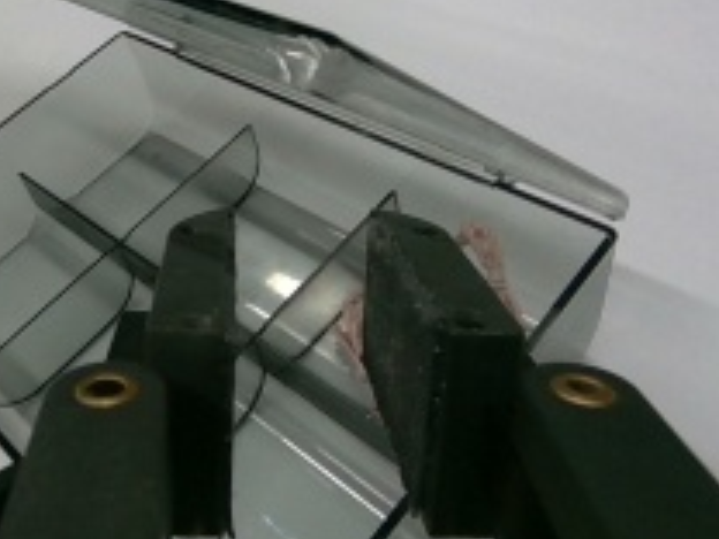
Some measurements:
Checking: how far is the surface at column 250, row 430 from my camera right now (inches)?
Estimated at 8.0 in.

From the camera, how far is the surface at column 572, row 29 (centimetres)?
Estimated at 28.9 cm.

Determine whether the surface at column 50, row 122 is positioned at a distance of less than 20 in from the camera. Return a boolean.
True

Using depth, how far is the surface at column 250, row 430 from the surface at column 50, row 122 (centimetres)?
Approximately 12.9 cm.

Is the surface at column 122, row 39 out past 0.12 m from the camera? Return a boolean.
True

